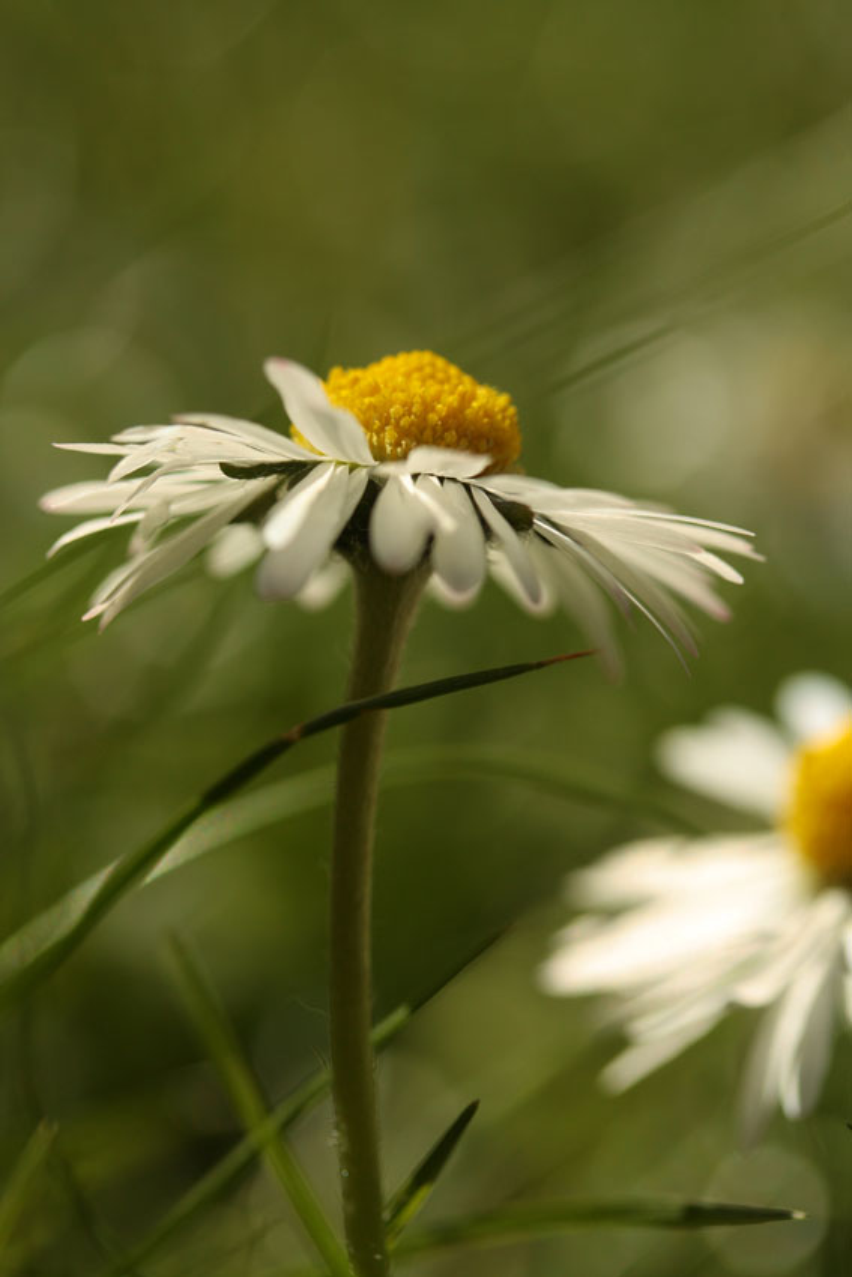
Question: Distance of the curved stem at pixel (x=353, y=908) from camera < 10 cm?
Answer: yes

Question: Am I right that the point at (x=667, y=917) is closer to the camera than the blade of grass at pixel (x=570, y=1219), or not?
Answer: no

Question: Range to the point at (x=284, y=544)? Round it.
Answer: around 6 cm

Question: How distant is the point at (x=365, y=763) from the blade of grass at pixel (x=570, y=1219)? Round it.
Answer: around 2 cm

